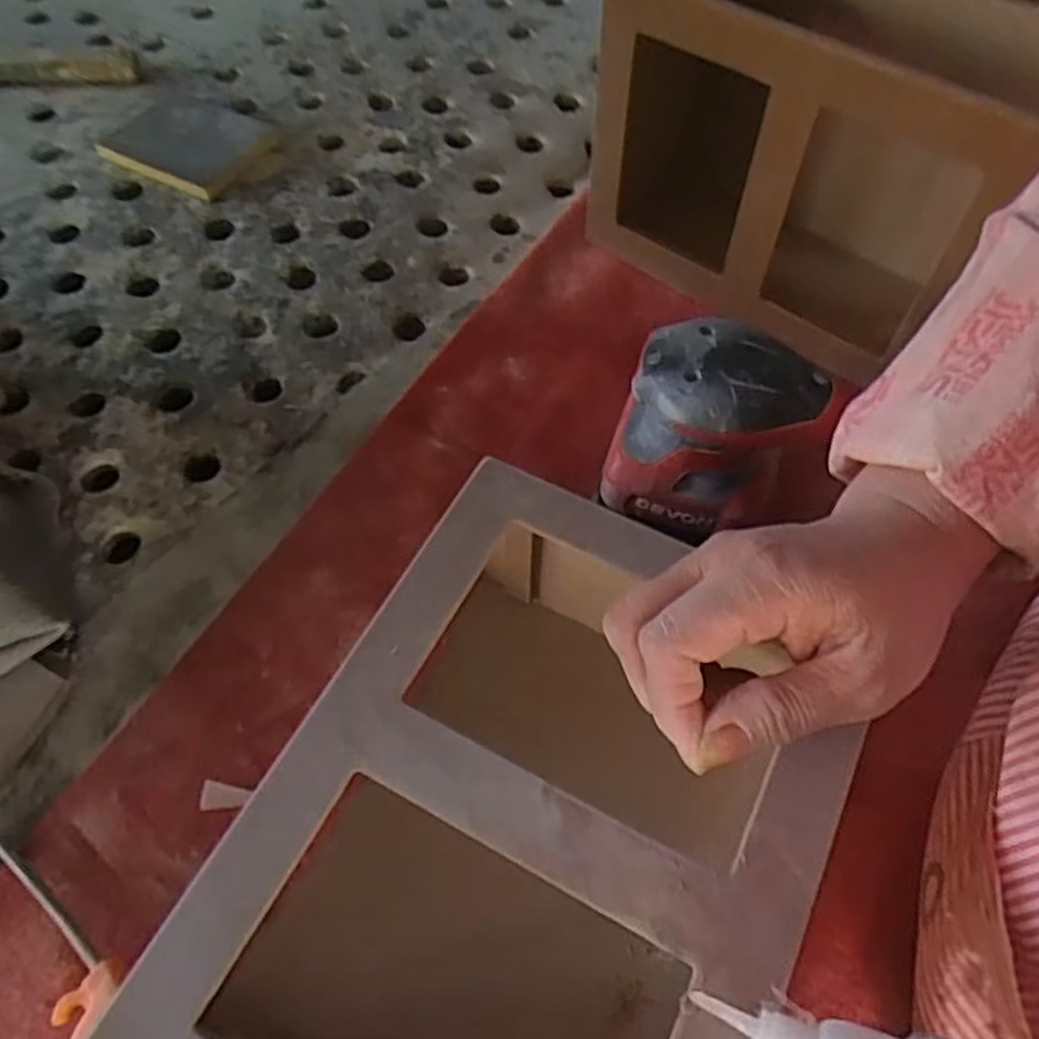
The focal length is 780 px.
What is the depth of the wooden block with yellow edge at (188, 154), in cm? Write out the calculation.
Opposite edges: (96, 147), (280, 131)
Real size ≈ 16.4 cm
Apparent size = √((280 − 96)² + (147 − 131)²) = 185 px
Distance = focal length × real size / apparent size = 780 × 16.4 / 185 = 69.1 cm
